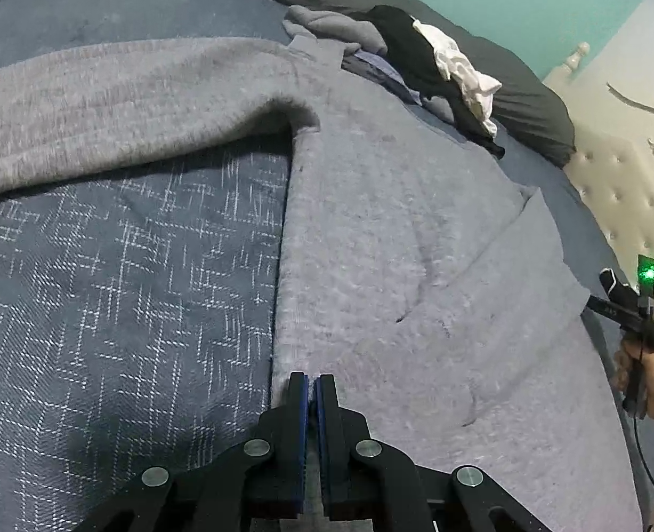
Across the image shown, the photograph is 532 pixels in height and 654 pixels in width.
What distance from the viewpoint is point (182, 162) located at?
0.160 m

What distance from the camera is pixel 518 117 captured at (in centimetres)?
82.0

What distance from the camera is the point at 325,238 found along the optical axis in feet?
0.570

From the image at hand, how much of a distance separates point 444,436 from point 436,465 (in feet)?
0.057

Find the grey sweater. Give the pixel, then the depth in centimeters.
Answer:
(415, 262), 21.1 centimeters

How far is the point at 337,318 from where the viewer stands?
153 millimetres

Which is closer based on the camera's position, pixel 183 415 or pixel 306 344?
pixel 183 415

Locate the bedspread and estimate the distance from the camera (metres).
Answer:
(69, 304), 0.098 metres

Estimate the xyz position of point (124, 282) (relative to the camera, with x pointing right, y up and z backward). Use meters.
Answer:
(-0.082, -0.005, -0.116)

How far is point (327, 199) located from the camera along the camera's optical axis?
19.3 cm

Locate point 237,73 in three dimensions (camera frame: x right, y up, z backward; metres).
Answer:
(-0.072, 0.162, -0.233)

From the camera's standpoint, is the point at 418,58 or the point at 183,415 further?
the point at 418,58

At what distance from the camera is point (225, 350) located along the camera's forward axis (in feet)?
0.415

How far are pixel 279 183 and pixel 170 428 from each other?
5.69 inches

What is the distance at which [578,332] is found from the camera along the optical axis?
1.091 ft

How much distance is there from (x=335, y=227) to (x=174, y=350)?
0.359 ft

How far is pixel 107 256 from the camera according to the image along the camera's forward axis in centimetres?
11.5

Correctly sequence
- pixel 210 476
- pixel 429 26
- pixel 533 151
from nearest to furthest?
pixel 210 476 < pixel 429 26 < pixel 533 151

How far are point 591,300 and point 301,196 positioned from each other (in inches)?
18.19
